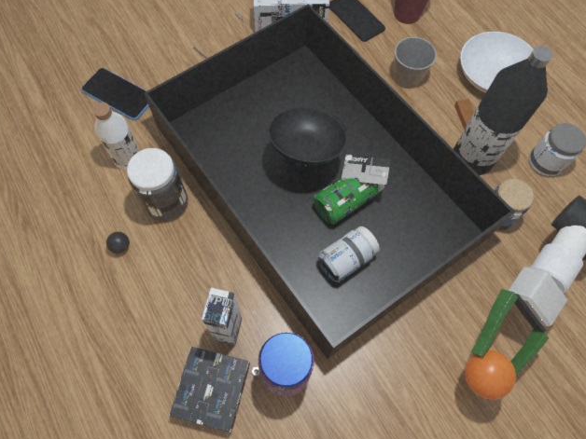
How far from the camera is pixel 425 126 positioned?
96.6 centimetres

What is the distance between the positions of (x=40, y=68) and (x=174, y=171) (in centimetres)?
51.4

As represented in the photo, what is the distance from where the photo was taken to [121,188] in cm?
103.0

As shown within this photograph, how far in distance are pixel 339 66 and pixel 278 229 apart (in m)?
0.393

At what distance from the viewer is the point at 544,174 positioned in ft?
3.449

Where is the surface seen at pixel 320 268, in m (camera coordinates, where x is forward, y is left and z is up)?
(0.966, -0.052, -0.094)

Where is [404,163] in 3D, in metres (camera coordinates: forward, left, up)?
(1.062, -0.231, 0.116)

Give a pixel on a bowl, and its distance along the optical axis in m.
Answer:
[491, 56], 1.173 m

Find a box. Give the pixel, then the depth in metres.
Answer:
(222, 316), 0.749 metres

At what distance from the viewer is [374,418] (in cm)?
86.4

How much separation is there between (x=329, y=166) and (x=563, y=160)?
0.450 m

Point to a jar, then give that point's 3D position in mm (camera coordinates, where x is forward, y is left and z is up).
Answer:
(286, 363), at (760, 11, -217)

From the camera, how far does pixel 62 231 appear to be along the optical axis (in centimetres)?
98.9

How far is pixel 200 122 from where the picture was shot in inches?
43.07

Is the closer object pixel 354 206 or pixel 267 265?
pixel 267 265

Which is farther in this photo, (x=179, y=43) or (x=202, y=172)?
(x=179, y=43)

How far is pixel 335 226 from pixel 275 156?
200mm

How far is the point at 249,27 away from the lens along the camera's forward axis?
1.208 m

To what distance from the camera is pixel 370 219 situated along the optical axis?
100.9 cm

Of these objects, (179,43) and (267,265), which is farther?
(179,43)
